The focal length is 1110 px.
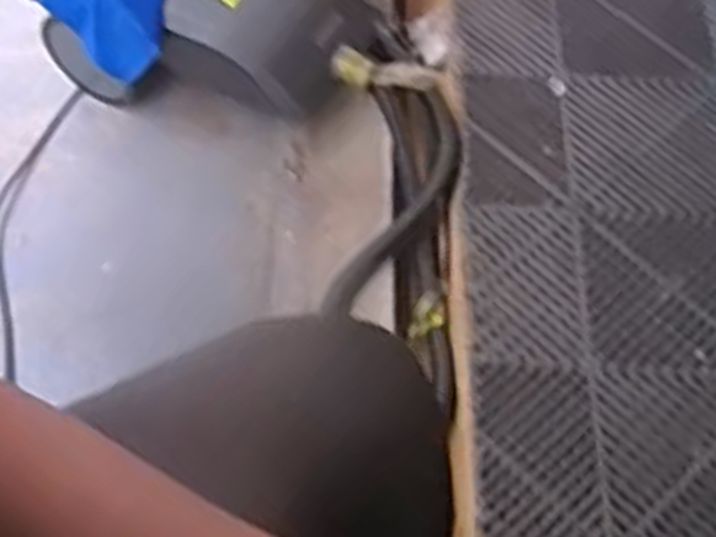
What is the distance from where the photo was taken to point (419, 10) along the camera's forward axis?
4.828ft

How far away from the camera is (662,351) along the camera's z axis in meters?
1.220

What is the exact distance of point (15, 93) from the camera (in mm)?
1428

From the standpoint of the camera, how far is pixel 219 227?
4.288ft

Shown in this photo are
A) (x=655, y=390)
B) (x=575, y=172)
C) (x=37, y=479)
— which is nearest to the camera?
(x=37, y=479)

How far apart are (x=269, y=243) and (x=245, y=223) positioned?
0.042 metres

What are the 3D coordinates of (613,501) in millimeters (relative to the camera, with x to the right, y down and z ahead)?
(249, 225, 1124)

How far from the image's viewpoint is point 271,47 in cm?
126.8

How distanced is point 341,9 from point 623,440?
0.564 meters

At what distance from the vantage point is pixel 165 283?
1.284 meters

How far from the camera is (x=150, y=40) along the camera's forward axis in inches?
48.62

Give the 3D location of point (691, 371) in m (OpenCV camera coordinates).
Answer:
(0.353, 0.107, 1.206)

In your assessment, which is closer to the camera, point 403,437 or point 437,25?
point 403,437

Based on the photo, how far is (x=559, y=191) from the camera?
1313 millimetres

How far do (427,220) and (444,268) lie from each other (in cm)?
6.6

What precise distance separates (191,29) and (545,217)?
0.458m

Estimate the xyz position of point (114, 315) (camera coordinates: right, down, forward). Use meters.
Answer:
(-0.279, 0.052, 1.275)

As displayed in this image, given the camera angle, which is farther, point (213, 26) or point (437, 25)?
point (437, 25)

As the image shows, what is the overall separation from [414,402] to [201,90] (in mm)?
918

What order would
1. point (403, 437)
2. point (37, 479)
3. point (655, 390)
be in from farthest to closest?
point (655, 390) > point (403, 437) > point (37, 479)

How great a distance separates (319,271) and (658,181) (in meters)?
0.418

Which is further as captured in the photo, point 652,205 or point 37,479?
point 652,205

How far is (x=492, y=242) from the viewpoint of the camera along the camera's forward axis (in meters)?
1.270
